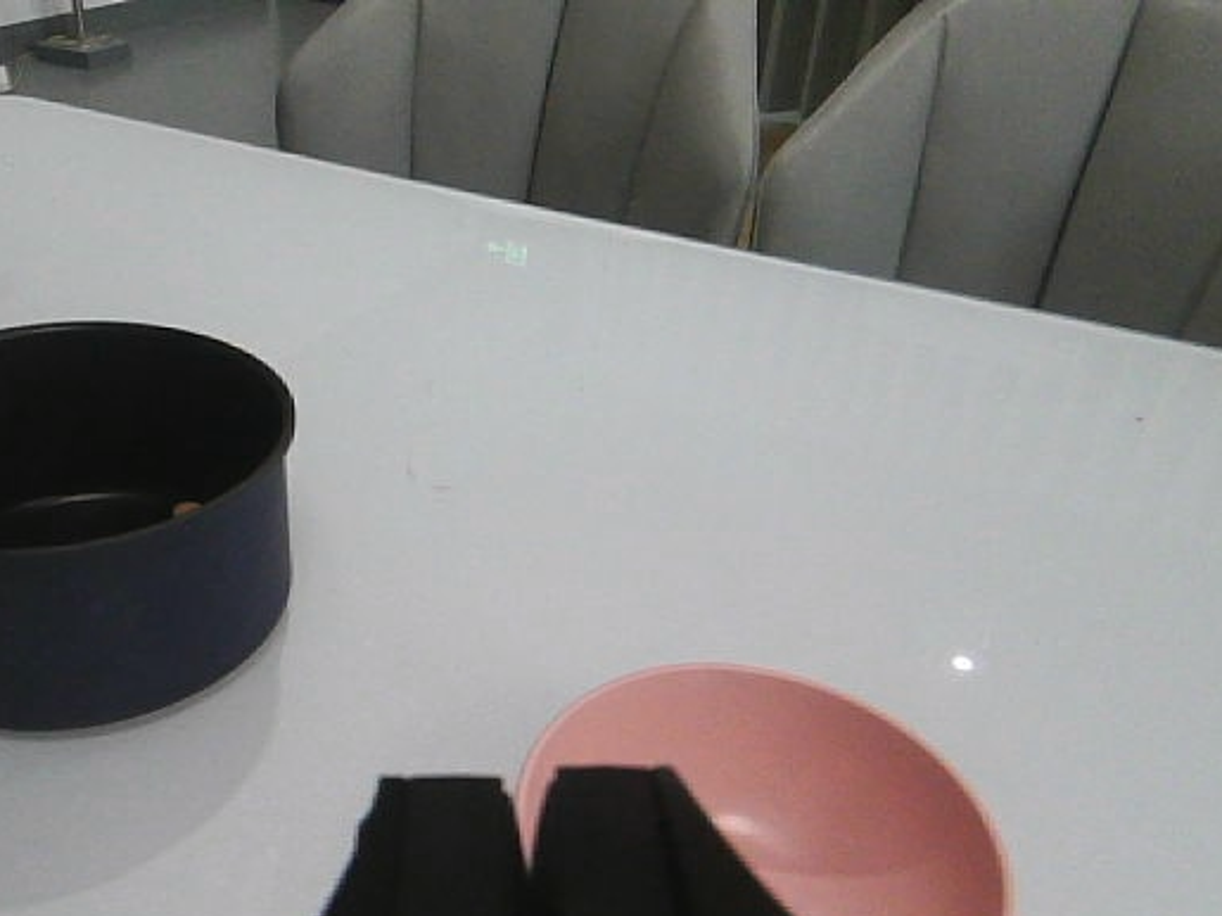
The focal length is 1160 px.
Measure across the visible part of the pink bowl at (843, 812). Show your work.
Real span ≈ 13.3 cm
Edge pixels: (559, 716), (1006, 915)
Span in pixels = √((1006 - 559)² + (915 - 716)²) = 489 px
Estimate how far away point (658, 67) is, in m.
1.089
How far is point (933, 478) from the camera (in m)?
0.604
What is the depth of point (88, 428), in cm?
51.9
